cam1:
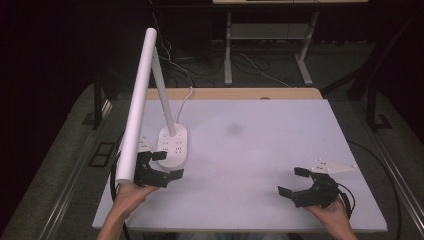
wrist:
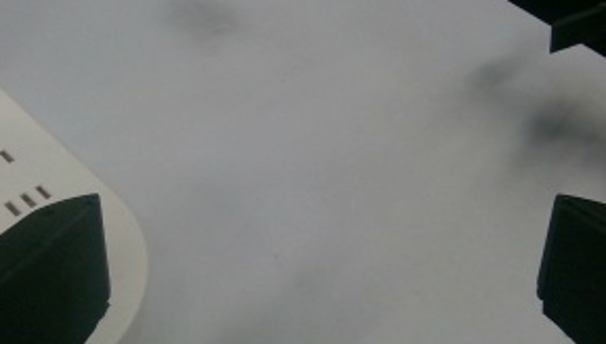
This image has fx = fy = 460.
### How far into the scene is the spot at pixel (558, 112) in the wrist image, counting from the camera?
16.8 in

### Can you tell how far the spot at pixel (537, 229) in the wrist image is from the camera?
12.2 in

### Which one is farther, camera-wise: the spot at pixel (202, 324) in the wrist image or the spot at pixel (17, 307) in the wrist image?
the spot at pixel (202, 324) in the wrist image

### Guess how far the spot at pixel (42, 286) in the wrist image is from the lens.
2.6 in

